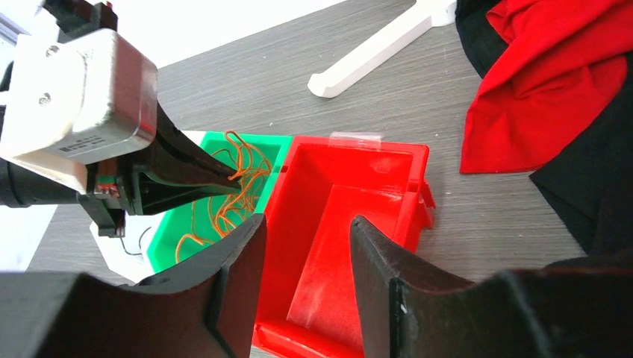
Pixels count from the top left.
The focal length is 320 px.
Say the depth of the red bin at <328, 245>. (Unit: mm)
316
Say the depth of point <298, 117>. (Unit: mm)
418
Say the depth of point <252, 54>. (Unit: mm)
535
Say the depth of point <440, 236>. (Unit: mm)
276
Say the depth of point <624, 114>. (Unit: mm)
226
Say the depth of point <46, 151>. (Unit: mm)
128
